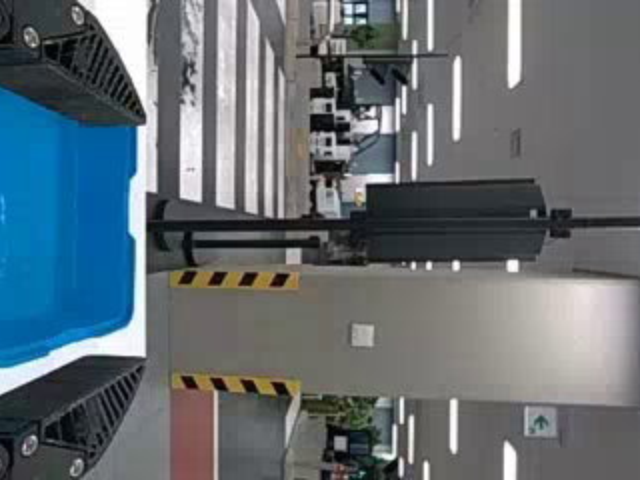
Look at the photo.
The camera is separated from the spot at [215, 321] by 2.58 meters.
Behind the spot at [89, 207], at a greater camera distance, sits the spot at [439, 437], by 6.10 meters.
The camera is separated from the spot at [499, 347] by 2.45 meters.
